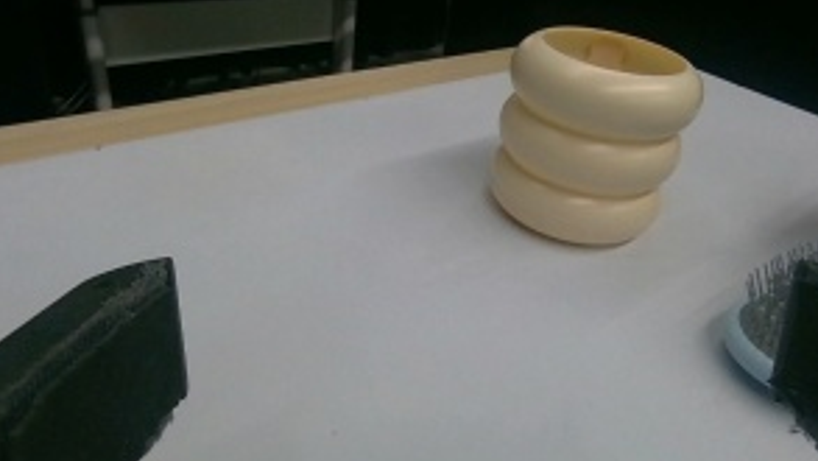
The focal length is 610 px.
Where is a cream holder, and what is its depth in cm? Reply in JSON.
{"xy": [604, 104], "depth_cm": 29.3}
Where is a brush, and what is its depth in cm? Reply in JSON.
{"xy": [755, 317], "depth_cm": 27.7}
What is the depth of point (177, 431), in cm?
21.3
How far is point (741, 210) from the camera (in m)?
0.409
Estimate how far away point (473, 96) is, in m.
0.508
